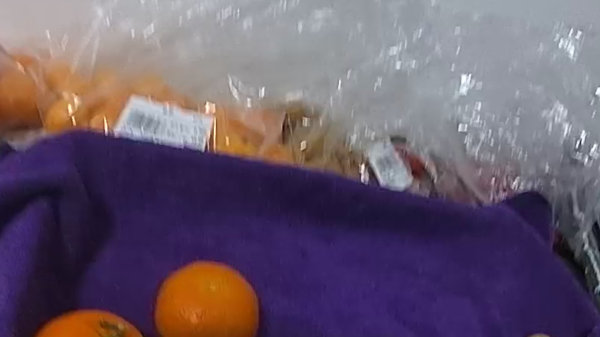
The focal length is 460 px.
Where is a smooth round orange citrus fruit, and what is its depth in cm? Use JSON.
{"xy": [207, 308], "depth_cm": 16.5}
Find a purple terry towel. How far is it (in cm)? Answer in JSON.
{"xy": [73, 220], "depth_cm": 18.6}
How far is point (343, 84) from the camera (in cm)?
33.5
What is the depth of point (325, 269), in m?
0.249
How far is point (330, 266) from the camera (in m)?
0.253
